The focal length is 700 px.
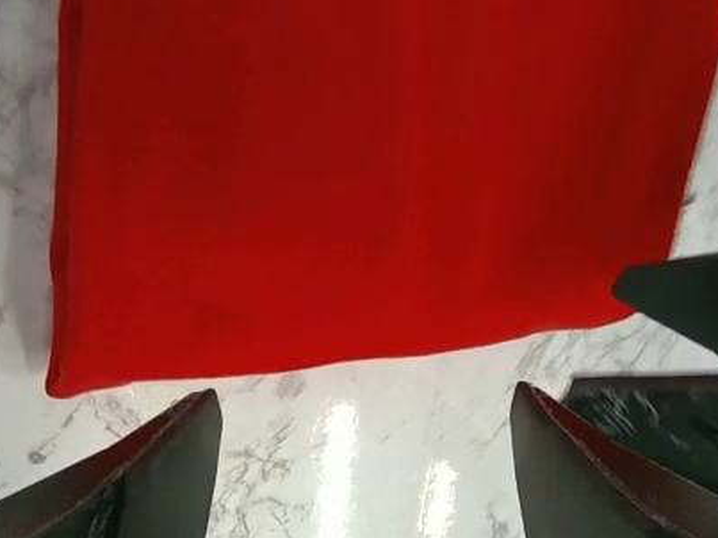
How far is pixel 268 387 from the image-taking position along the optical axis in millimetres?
272

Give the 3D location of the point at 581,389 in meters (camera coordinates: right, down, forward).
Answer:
(0.063, 0.034, 0.196)

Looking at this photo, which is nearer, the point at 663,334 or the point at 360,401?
the point at 360,401

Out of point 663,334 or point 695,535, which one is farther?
point 663,334

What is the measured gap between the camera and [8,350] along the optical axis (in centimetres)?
21.1

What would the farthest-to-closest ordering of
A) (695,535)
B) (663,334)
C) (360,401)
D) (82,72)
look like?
(663,334), (360,401), (82,72), (695,535)

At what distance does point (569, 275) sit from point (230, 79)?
0.19 meters

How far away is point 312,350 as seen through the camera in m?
0.27

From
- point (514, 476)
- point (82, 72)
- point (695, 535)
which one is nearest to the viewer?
point (695, 535)

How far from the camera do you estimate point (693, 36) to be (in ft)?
1.03

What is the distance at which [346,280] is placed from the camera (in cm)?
25.9

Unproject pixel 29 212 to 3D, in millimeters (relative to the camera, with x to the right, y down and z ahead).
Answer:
(-94, -16, 201)

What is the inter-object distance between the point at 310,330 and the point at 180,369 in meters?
0.05

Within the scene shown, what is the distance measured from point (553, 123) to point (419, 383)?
0.419ft

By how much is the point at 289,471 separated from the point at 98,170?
6.27 inches

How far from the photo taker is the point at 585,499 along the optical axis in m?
0.10

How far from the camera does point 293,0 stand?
0.21m

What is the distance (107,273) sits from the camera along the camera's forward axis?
0.655 feet

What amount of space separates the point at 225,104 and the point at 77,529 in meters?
0.15

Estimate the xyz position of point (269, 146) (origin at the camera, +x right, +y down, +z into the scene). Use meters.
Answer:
(-0.028, -0.038, 0.222)

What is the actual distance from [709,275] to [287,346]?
0.16 meters

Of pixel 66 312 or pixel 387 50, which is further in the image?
pixel 387 50

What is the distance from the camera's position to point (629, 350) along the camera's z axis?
0.41 m
